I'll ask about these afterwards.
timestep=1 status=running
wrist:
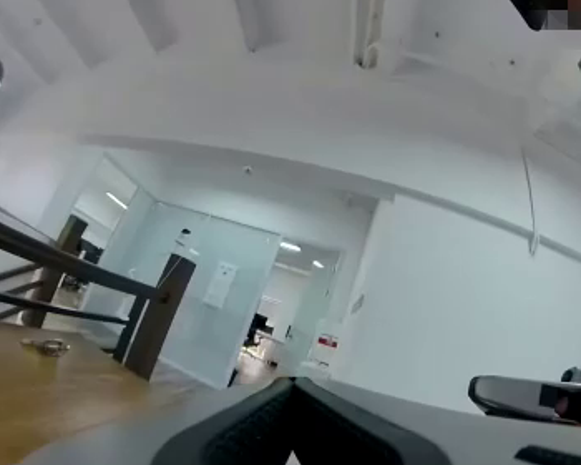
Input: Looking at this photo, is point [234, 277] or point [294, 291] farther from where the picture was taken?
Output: Point [294, 291].
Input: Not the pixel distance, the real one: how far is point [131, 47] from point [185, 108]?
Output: Roughly 1.98 m.
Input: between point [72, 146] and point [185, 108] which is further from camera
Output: Point [72, 146].
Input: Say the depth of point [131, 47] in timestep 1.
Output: Roughly 2.80 m.
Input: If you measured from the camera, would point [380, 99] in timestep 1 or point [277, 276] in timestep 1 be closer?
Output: Point [380, 99] in timestep 1.
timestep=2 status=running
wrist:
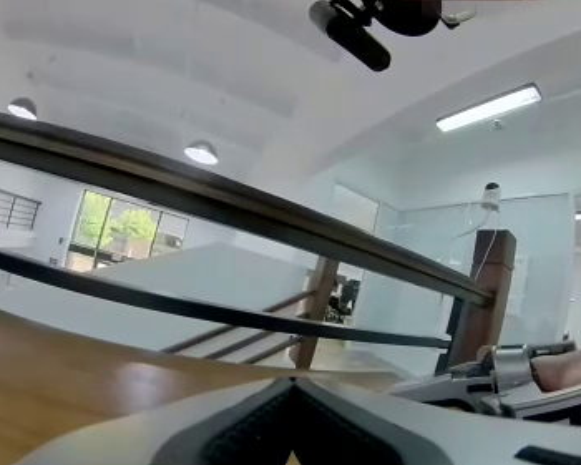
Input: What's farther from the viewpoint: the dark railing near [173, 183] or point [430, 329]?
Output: Point [430, 329].
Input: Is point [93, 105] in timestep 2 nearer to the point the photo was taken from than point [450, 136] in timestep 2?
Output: No.
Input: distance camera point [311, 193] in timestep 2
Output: Roughly 3.59 m.
